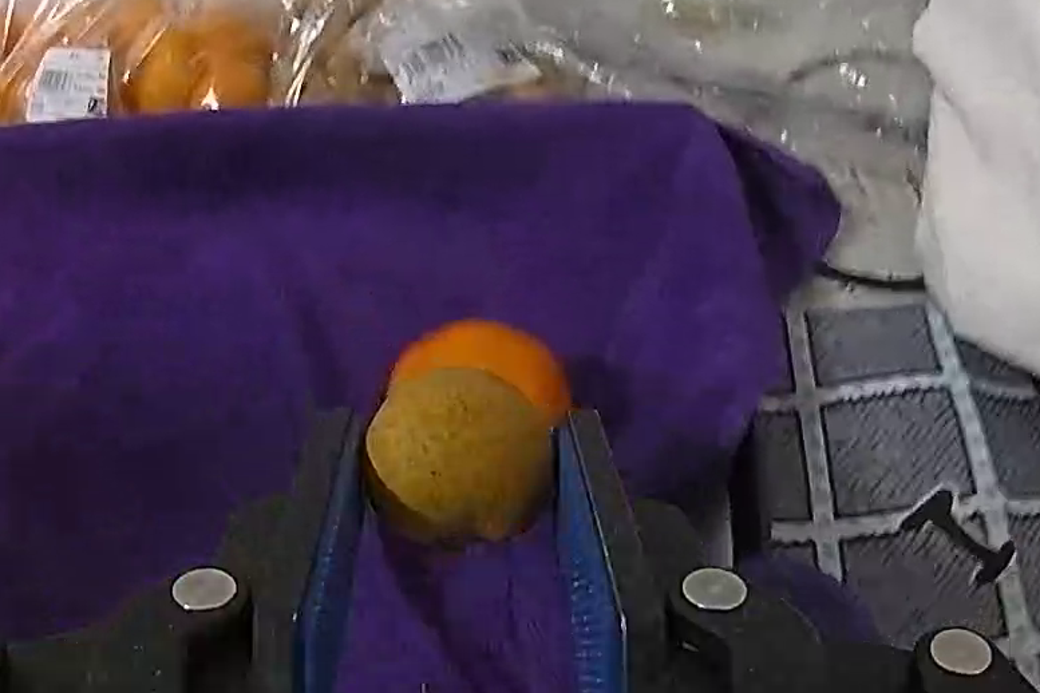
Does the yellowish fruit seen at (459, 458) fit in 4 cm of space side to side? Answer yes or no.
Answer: yes
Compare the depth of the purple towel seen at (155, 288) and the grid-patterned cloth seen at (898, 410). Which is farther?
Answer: Between the purple towel seen at (155, 288) and the grid-patterned cloth seen at (898, 410), the one lying at greater depth is the purple towel.
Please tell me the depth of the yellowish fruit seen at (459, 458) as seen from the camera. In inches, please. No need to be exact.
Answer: The depth of the yellowish fruit seen at (459, 458) is 4 in.
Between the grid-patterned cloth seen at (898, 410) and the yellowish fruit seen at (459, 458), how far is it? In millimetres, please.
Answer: A straight line from the yellowish fruit seen at (459, 458) to the grid-patterned cloth seen at (898, 410) would be 143 mm long.
